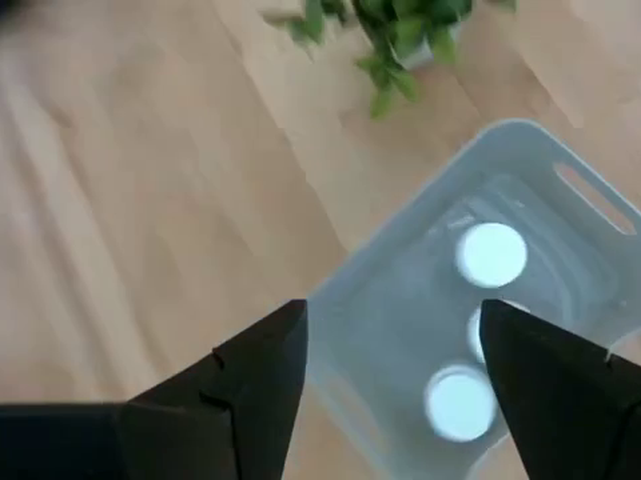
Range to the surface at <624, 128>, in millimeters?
284
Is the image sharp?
No, the image is somewhat blurry, especially on the left side.
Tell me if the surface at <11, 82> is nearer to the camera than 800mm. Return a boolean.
true
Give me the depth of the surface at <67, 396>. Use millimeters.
403
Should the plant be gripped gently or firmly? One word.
Gently
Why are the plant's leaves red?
They're green, not red.
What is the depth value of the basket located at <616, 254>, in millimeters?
256
